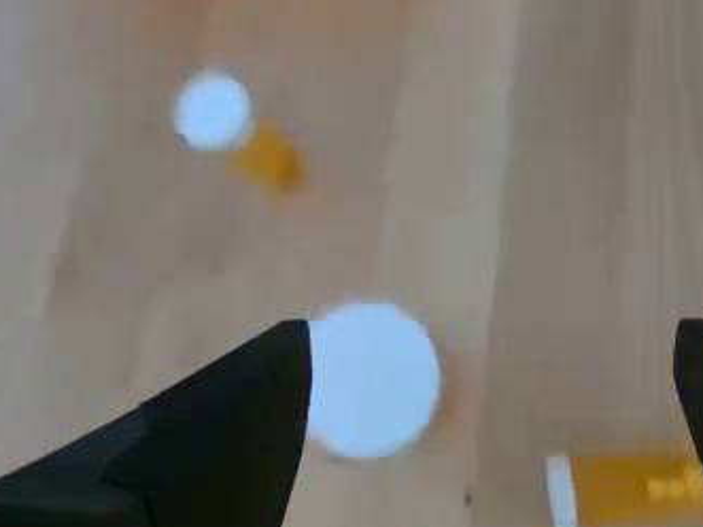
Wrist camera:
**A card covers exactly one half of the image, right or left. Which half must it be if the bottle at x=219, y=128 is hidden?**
Left

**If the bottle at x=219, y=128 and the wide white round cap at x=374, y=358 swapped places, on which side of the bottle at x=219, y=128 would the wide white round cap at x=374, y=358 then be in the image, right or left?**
Left

